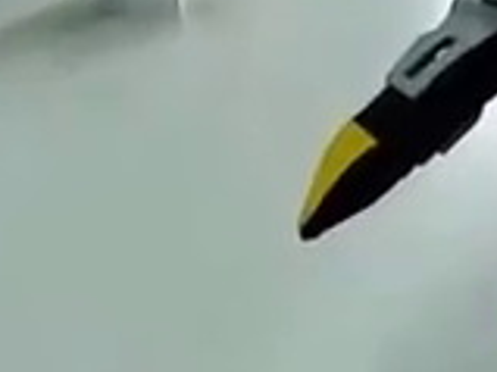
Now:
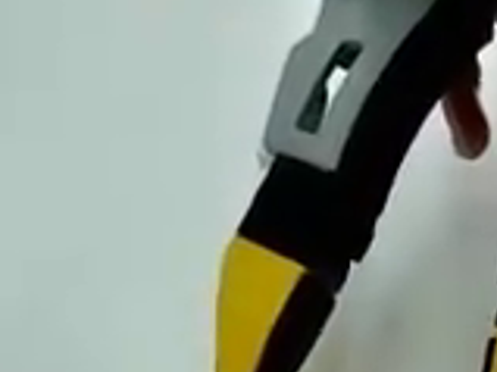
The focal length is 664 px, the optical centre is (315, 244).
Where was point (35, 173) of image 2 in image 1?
[190, 271]
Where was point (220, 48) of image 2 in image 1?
hidden
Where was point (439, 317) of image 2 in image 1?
out of view
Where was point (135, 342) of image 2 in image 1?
out of view
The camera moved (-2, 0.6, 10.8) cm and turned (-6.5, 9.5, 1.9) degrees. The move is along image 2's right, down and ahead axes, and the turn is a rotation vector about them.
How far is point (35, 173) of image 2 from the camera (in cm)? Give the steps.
Match in image 1: (190, 271)
Lens distortion: too large to triangulate
Depth by eye ≈ 24.7 cm
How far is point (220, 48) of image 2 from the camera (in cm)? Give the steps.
Match in image 1: hidden, so can't triangulate
Depth by eye ≈ 34.0 cm
